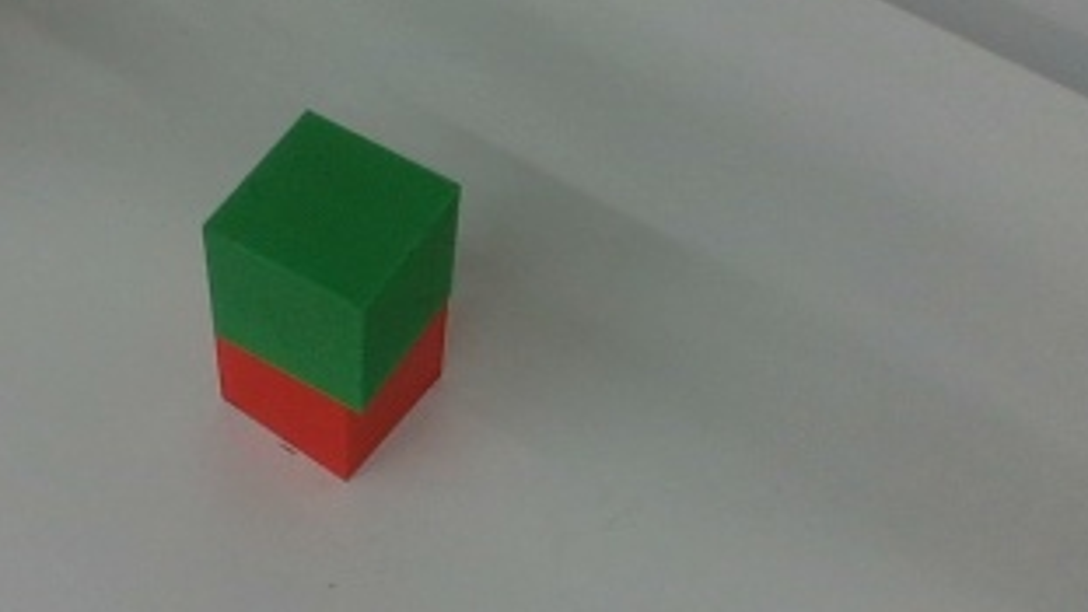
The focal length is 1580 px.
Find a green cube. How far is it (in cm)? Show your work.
Pixel: (327, 236)
Opposite edges: (273, 362), (387, 149)
Size in the image = √((387 - 273)² + (362 - 149)²) = 242 px
True size ≈ 6.9 cm
Depth = focal length · true size / size in the image = 1580 · 6.9 / 242 = 45.0 cm
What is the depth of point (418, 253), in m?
0.43
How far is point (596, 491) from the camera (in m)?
0.48
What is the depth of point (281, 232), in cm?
42.2
